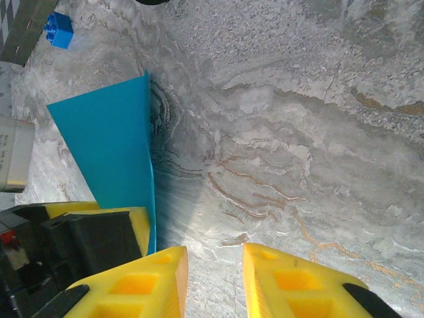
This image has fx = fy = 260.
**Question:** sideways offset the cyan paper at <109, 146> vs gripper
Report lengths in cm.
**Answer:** left: 8.7 centimetres

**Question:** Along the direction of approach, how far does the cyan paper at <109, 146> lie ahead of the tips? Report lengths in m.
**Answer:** ~0.130 metres

